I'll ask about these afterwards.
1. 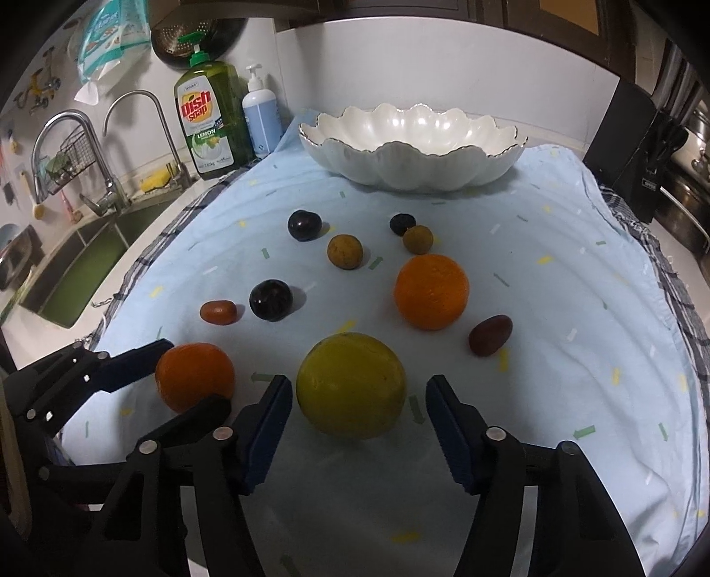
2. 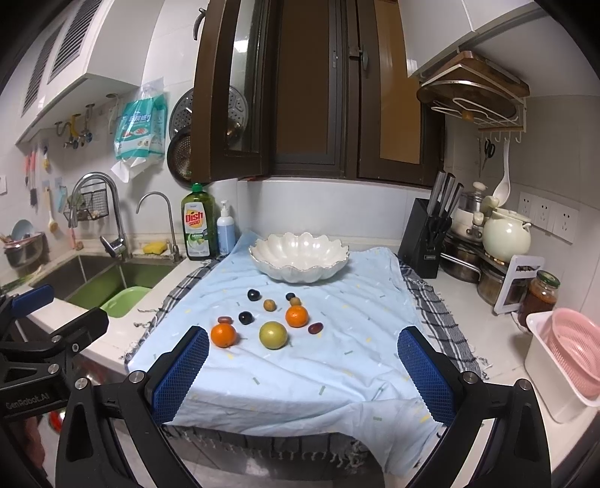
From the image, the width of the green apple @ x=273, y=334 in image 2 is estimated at 4.8cm.
